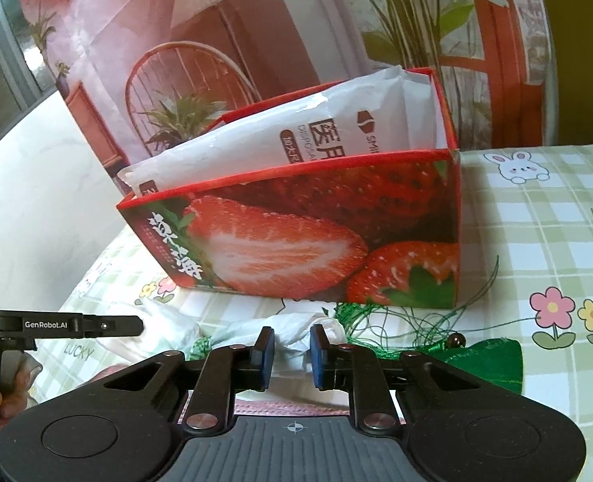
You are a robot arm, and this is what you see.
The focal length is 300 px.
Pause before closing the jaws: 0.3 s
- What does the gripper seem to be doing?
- It seems to be picking up or moving a crumpled white item on the table.
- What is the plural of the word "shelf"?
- Shelves
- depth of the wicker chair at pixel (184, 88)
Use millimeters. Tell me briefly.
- 539 mm, roughly.
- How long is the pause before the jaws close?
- The pause before the jaws close is 0.3 s.
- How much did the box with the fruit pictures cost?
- The photo doesn't show what the box cost, so I can't tell.
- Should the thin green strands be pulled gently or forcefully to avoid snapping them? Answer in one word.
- Gently
